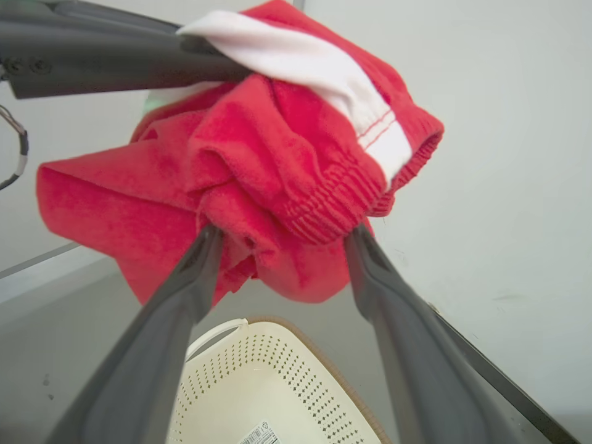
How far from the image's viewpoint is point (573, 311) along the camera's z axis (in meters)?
0.455

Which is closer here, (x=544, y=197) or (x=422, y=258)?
(x=544, y=197)

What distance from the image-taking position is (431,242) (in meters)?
0.604

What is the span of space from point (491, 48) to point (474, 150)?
14.2 centimetres

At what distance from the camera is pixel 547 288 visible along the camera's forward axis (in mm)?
473

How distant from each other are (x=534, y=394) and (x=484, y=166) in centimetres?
38.9

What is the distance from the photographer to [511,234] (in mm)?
490

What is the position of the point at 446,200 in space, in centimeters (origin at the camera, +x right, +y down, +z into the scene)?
(25.8, -3.8, 55.6)

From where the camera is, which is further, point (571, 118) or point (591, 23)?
point (571, 118)

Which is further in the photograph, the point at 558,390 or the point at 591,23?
the point at 558,390

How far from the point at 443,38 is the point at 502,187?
242mm

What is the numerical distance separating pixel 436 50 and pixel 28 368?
2.811 ft

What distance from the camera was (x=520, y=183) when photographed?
0.462 m

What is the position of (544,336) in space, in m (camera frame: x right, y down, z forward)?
(0.380, 0.175, 0.494)

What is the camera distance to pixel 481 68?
453 millimetres

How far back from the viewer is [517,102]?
43.4 centimetres

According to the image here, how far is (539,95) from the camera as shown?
41.2cm
